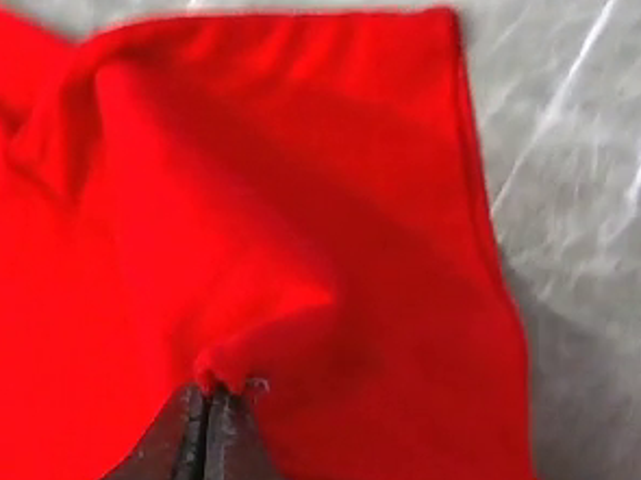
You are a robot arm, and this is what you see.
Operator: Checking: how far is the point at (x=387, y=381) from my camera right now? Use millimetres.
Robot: 214 mm
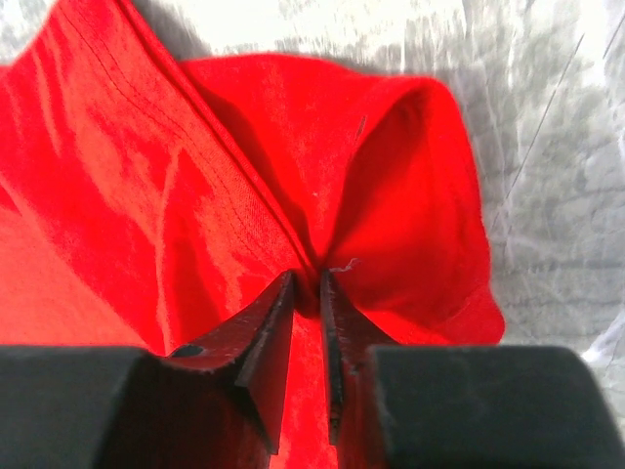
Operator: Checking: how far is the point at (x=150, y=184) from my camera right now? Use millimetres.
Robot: 161 mm
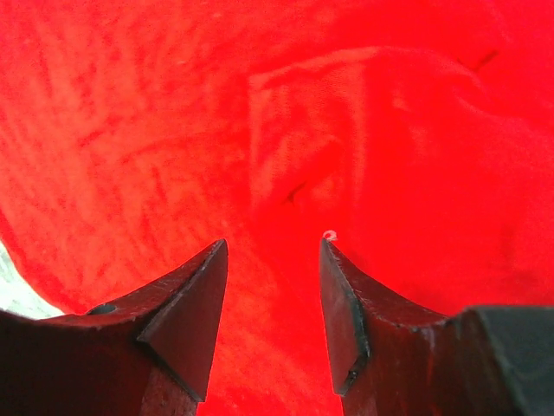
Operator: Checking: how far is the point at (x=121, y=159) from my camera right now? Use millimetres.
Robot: 221 mm
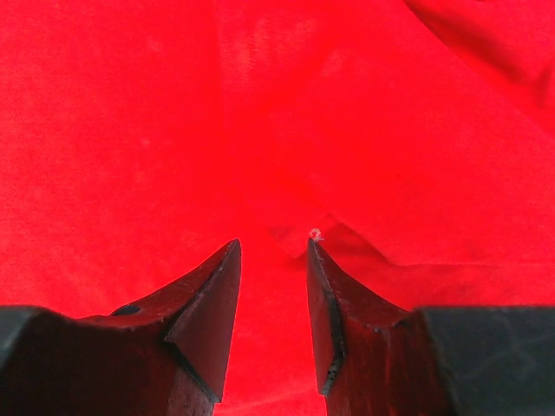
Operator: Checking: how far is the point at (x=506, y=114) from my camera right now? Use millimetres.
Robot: 159 mm
